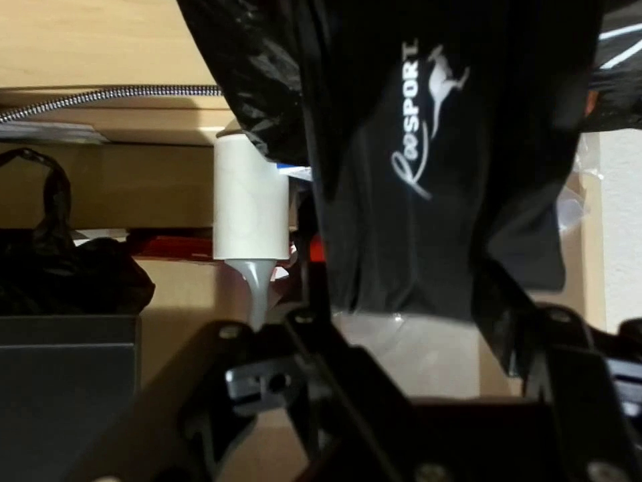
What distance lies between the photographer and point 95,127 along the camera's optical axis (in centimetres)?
41.0

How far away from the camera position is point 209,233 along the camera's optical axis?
0.468 metres

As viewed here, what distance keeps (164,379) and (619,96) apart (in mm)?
382

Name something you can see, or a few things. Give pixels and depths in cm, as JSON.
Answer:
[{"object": "lint roller", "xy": [251, 201], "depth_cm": 40.7}]

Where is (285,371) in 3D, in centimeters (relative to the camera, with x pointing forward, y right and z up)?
(11.7, -0.9, -3.1)

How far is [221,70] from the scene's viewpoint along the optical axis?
26.0cm

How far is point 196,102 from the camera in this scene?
390mm

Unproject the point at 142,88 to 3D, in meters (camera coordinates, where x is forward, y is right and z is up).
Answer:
(0.357, -0.131, 0.112)

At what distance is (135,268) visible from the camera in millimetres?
414

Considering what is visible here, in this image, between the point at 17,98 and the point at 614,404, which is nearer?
the point at 614,404

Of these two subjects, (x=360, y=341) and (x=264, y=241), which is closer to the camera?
(x=264, y=241)

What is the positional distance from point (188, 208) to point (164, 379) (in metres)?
0.364

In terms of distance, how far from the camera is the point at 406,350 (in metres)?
0.669

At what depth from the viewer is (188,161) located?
45.1cm

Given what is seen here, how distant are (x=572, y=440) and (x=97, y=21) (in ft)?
0.963

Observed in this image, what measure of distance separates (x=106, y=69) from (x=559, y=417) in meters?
0.343

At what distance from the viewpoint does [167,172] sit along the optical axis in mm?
445

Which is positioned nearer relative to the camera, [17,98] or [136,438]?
[136,438]
